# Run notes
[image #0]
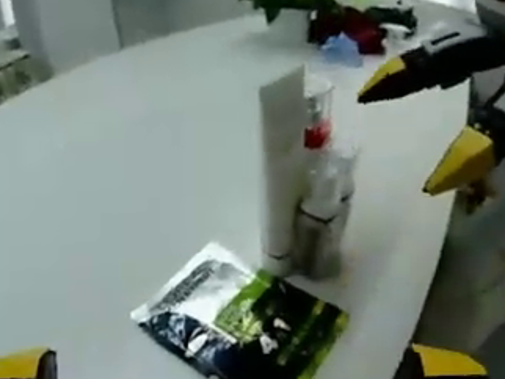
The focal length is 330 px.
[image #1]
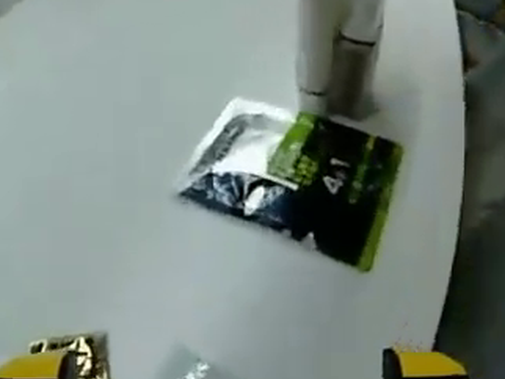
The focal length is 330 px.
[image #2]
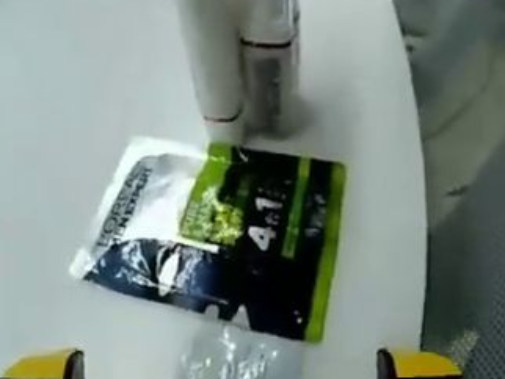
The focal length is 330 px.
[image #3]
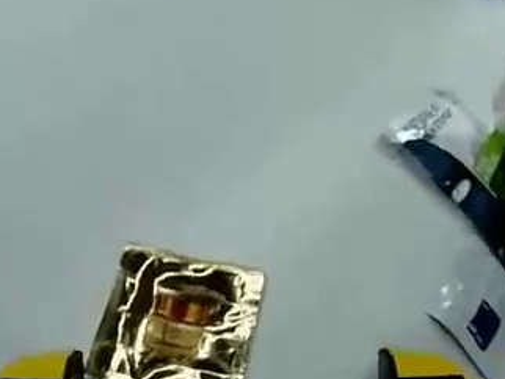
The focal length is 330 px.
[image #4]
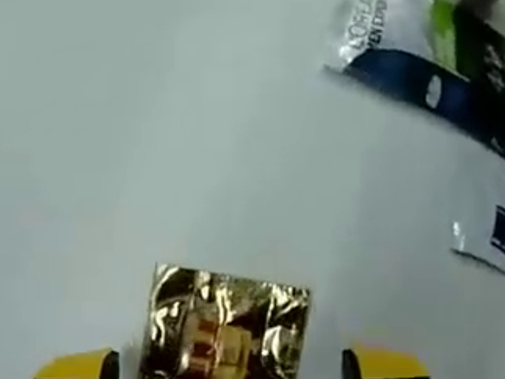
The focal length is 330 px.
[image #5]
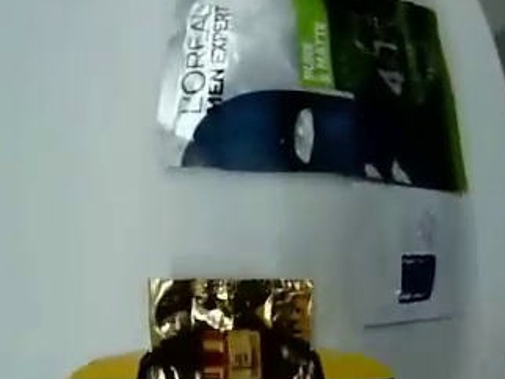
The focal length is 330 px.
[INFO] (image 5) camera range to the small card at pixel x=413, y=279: 14 centimeters
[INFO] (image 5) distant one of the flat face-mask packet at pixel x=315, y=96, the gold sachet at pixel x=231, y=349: The flat face-mask packet
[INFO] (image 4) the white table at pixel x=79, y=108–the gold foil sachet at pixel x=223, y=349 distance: 14 centimeters
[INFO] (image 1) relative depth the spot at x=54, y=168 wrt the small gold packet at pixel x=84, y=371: 11 centimeters
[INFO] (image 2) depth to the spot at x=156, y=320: 17 centimeters
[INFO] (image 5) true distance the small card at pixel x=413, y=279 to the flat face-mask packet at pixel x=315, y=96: 10 centimeters
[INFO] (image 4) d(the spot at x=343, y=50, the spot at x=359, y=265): 12 centimeters
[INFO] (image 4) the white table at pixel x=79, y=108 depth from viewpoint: 16 centimeters
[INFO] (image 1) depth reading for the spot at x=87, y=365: 18 centimeters
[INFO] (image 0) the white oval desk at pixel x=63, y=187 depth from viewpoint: 43 centimeters
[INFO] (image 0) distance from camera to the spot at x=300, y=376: 23 centimeters
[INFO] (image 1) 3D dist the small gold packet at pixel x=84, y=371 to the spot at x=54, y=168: 20 centimeters
